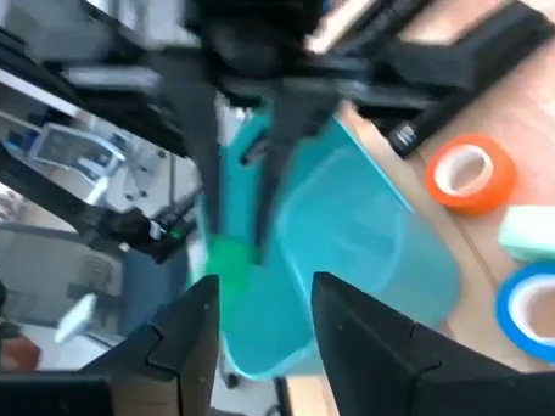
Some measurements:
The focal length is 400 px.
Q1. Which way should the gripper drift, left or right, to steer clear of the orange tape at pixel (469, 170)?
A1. left

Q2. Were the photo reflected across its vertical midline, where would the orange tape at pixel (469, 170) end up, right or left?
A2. left

